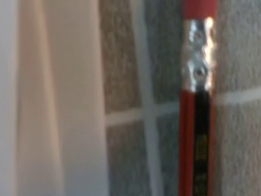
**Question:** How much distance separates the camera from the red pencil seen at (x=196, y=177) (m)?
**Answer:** approximately 0.121 m

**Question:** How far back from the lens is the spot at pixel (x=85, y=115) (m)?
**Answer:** approximately 0.113 m

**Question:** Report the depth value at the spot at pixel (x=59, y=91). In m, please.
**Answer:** approximately 0.110 m

